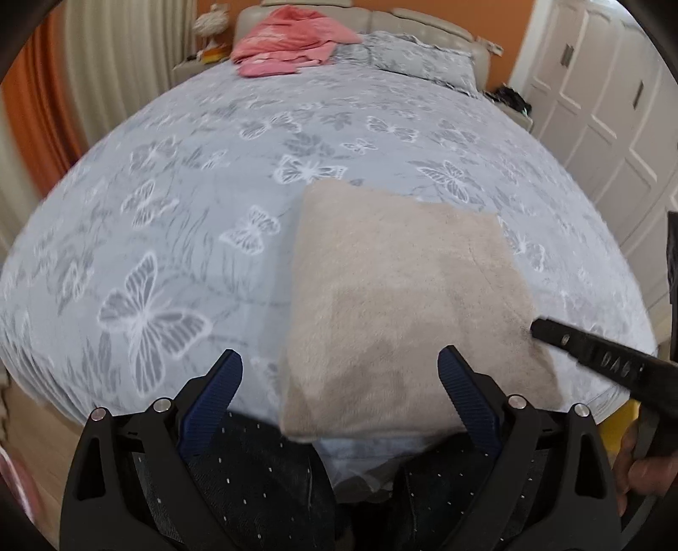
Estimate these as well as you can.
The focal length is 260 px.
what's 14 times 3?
42
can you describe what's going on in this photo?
a gripper is held in front of a bed in a bedroom, with its two dark fingers at the bottom of the view. the bed has a pale sheet with a butterfly pattern, with a beige cloth laid out near the foot and a pink bundle up by the headboard. there are curtains on the left and white cabinet doors on the right.
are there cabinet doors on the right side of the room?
yes, there are white cabinet doors on the right.
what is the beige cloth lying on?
the bed
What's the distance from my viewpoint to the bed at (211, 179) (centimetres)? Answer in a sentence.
The bed at (211, 179) is at a depth of 35.6 cm.
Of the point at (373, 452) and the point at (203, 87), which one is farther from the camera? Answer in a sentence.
Out of the point at (203, 87) and the point at (373, 452), the one further from the camera is the point at (203, 87).
